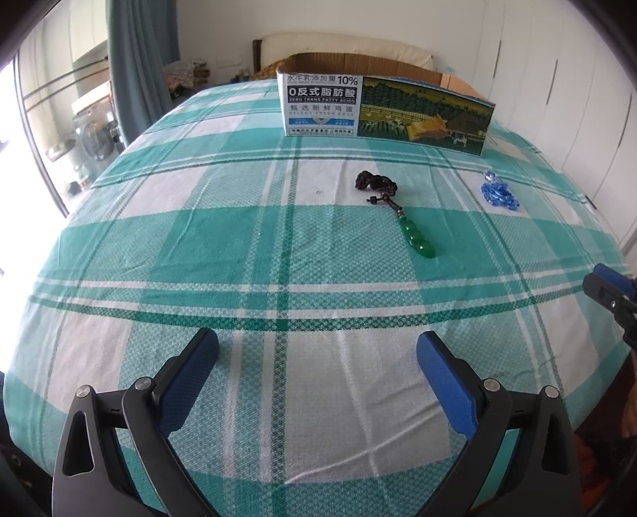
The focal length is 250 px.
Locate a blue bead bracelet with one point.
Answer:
[497, 191]

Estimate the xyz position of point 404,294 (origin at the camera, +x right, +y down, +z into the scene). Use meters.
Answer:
(0.050, 0.018, 0.133)

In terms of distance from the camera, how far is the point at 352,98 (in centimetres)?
22.6

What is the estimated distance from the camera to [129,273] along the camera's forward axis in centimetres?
13.7

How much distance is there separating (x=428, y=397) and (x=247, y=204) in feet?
0.572

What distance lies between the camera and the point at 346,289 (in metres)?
0.135

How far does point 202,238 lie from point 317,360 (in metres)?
0.112

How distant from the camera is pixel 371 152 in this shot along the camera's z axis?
24.2 cm

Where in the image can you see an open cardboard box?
(382, 107)

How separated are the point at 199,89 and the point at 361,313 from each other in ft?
8.351

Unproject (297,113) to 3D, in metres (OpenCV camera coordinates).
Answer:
(-0.021, -0.171, 0.243)

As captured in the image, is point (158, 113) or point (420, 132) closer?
point (420, 132)

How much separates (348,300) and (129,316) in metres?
0.132

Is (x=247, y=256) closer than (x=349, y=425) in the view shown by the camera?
No

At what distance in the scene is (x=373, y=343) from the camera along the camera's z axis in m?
0.114

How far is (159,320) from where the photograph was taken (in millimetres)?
117

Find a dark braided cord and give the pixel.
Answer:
[384,185]

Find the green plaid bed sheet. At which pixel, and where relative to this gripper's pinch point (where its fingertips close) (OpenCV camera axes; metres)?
[239,246], offset (-0.049, -0.046, 0.023)

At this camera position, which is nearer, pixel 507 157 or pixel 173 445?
pixel 173 445

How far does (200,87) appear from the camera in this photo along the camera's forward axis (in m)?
1.697

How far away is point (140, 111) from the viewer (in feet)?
3.565
